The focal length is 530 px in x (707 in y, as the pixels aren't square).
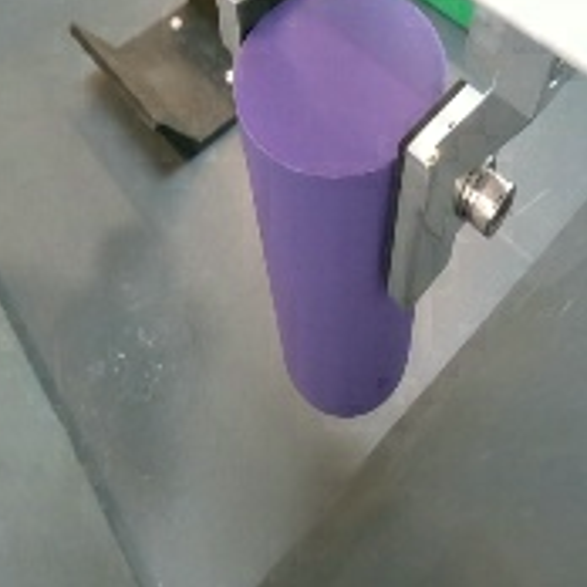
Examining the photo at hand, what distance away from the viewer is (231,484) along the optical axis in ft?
0.877

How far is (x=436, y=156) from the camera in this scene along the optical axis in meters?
0.099

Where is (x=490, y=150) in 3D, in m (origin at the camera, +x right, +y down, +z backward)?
(0.040, -0.022, -0.104)

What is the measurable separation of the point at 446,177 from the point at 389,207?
0.052 ft

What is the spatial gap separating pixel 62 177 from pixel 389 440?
270 millimetres

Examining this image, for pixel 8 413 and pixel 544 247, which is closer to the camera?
pixel 8 413

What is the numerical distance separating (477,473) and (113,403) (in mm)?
196

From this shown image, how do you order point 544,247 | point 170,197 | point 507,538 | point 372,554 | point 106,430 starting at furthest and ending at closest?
point 170,197, point 544,247, point 106,430, point 372,554, point 507,538

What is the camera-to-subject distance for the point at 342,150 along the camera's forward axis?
10.9cm

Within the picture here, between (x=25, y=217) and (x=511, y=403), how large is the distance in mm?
319

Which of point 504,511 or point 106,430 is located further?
point 106,430

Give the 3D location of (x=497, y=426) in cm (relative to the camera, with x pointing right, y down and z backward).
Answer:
(8.2, 4.0, -20.8)

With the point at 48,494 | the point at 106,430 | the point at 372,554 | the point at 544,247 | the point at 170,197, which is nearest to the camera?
the point at 372,554

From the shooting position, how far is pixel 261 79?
11.9cm

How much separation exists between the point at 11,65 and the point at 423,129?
1.461 ft

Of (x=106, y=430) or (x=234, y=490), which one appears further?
(x=106, y=430)

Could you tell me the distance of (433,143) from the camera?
100mm

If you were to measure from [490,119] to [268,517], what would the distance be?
0.198m

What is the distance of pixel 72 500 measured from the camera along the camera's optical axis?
0.249 metres

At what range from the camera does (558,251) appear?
290 mm

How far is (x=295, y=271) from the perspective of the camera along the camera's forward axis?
5.33 inches

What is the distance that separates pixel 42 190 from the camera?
1.228ft

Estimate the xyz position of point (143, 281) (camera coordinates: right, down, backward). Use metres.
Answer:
(-0.093, -0.005, -0.330)
